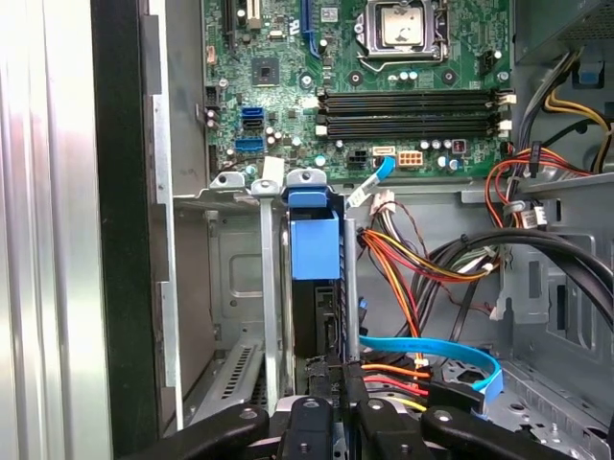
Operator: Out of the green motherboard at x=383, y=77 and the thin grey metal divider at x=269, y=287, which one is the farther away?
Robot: The green motherboard is further away.
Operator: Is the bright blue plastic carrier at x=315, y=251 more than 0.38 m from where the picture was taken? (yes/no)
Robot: no
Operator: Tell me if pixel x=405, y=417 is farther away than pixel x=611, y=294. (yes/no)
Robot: no
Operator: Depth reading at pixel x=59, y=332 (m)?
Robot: 0.328 m or so.
